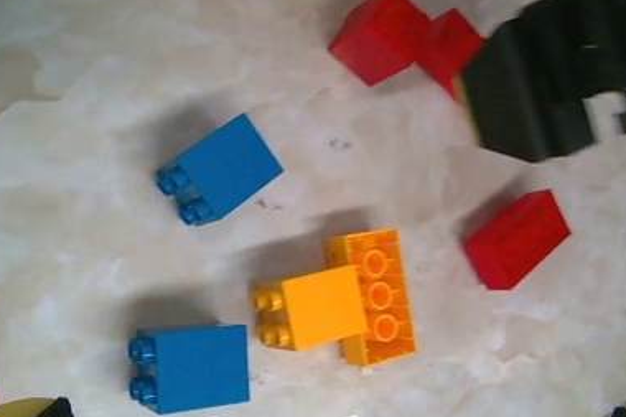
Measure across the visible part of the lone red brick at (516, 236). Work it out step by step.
True size ≈ 3.7 cm
Endpoints: (496, 212), (538, 263)
Size in the image = √((538 - 496)² + (263 - 212)²) = 66 px
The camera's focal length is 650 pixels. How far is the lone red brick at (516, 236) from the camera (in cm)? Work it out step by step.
Distance from the camera = focal length · true size / size in the image = 650 · 3.7 / 66 = 36.4 cm
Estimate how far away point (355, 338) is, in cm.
31.3
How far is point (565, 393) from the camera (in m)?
0.402
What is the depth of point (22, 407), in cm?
8.6
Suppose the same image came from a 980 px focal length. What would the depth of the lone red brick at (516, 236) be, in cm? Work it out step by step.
Distance from the camera = focal length · true size / size in the image = 980 · 3.7 / 66 = 54.9 cm
